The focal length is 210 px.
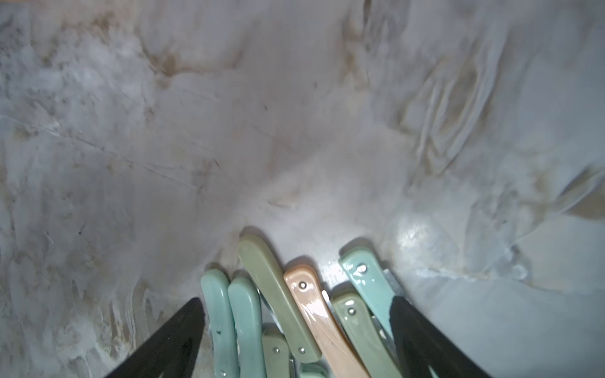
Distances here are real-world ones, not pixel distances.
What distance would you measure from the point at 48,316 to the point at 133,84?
27.3 cm

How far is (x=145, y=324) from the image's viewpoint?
204mm

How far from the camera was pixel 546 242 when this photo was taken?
116 mm

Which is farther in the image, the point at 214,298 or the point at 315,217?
the point at 214,298

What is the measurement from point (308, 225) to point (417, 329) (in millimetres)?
83

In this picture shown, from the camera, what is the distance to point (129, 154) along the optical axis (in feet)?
0.564

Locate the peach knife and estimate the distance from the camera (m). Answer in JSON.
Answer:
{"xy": [317, 317], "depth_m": 0.148}

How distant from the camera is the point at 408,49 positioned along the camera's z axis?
115mm

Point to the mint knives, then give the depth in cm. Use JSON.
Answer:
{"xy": [245, 320], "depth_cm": 16.4}

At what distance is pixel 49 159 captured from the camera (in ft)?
0.637

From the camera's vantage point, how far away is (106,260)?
200 millimetres

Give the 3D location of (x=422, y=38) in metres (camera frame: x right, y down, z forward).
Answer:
(0.066, -0.074, 0.113)

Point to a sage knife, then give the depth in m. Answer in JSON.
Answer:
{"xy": [278, 300], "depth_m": 0.153}

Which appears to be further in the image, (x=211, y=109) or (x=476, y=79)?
(x=211, y=109)

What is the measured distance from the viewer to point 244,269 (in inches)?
6.56

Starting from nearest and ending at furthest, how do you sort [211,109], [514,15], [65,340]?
1. [514,15]
2. [211,109]
3. [65,340]

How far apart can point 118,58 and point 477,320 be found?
298 mm

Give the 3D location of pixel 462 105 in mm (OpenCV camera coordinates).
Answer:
(88, -41, 114)

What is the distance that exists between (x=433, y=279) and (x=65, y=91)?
0.309m

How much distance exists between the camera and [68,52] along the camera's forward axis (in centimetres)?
16.8
